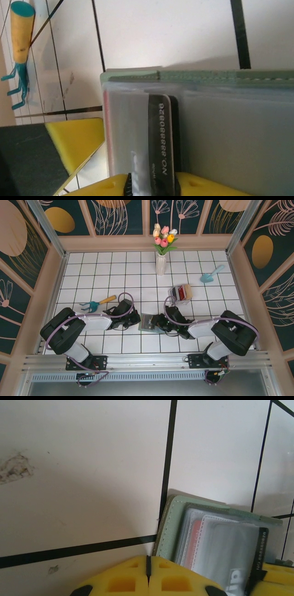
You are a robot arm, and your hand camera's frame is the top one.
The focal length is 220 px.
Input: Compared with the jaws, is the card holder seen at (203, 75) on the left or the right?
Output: Right
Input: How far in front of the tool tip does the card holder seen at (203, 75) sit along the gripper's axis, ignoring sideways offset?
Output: Approx. 0.015 m
